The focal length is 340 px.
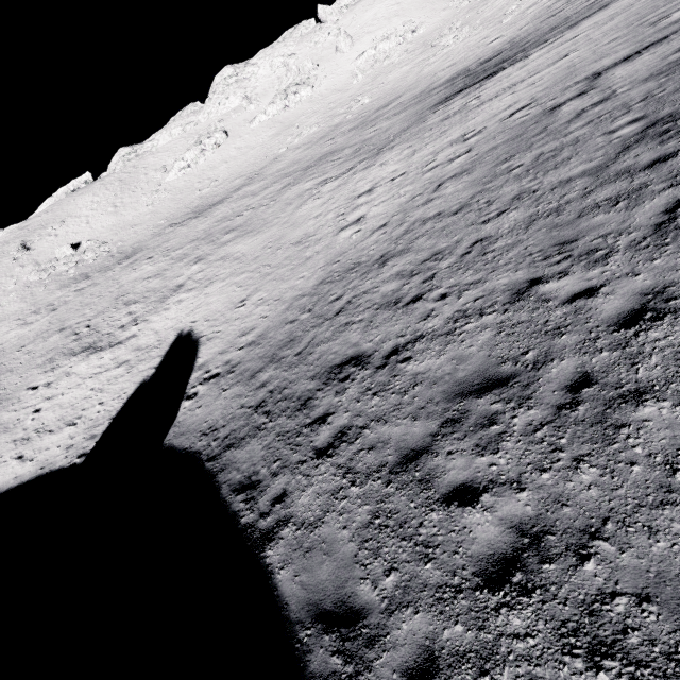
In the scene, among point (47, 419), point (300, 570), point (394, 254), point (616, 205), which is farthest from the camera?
point (47, 419)

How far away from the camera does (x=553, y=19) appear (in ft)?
95.3

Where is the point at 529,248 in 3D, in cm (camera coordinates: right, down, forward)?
(446, -216, 800)

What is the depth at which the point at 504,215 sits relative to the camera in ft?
31.9

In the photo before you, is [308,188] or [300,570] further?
[308,188]

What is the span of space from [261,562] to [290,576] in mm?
870

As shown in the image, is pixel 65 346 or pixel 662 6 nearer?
pixel 662 6

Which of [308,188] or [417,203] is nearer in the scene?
[417,203]

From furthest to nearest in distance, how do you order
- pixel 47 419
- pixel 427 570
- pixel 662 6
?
pixel 47 419 → pixel 662 6 → pixel 427 570

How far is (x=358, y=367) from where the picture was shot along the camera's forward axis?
899 centimetres

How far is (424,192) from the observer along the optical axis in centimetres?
1477

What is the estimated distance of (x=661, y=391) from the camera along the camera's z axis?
4.23m

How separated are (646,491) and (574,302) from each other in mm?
3485

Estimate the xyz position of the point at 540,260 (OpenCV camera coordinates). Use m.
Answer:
(4.39, -1.74, 7.45)

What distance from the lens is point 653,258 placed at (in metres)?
5.70

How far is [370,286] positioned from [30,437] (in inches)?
834

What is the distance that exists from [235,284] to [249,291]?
8.41 ft

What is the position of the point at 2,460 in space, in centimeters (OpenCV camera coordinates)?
(-1820, 651, 1834)

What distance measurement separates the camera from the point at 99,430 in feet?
54.4

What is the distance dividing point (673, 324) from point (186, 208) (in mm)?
51288

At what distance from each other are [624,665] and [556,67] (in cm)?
2165

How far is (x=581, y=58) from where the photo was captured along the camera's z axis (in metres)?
14.8

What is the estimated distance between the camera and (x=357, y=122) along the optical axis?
129 ft
